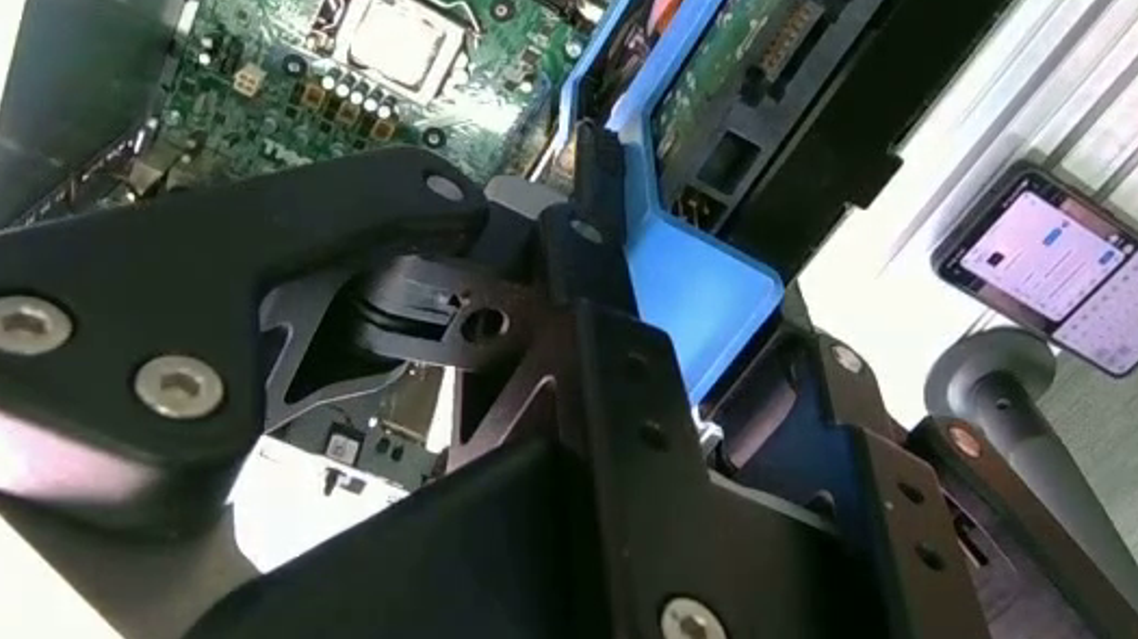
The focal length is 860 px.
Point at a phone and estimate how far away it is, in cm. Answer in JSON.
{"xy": [1037, 252], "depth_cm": 48.1}
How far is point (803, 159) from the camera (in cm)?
12.7
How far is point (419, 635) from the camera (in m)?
0.061
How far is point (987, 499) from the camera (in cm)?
10.9
